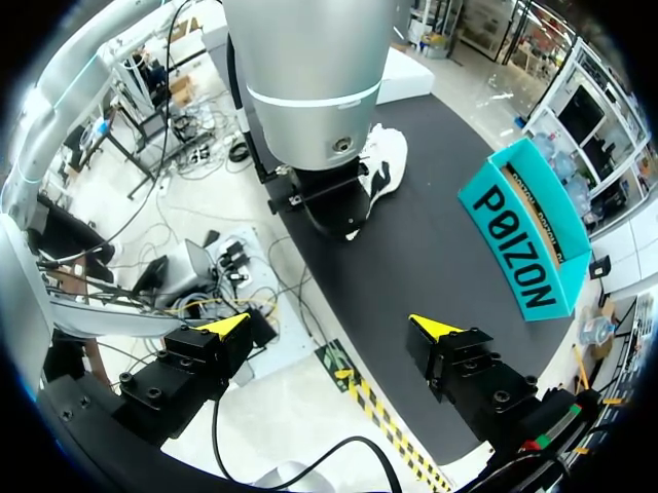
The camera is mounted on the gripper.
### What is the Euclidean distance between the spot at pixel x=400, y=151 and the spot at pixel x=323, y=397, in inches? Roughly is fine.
~48 in

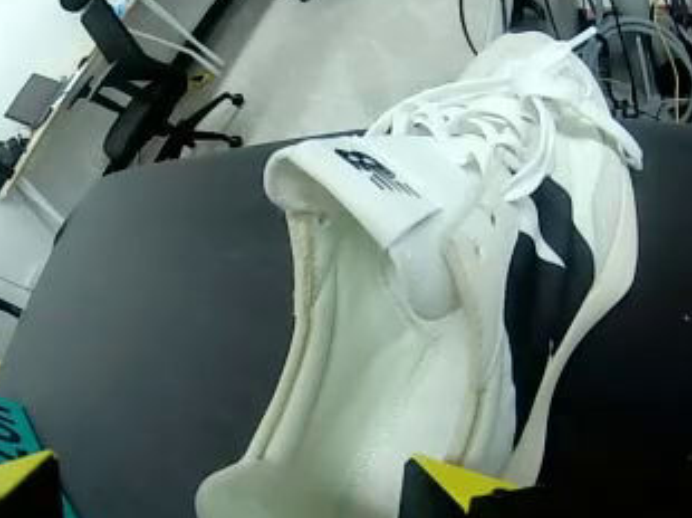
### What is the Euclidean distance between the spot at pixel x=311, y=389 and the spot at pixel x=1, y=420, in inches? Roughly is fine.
~19 in

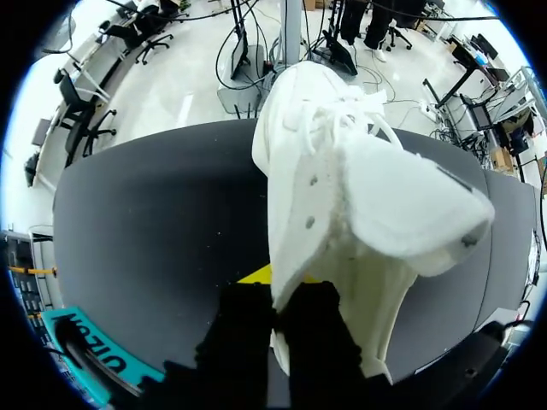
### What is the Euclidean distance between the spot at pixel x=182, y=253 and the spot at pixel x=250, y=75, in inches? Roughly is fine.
~35 in

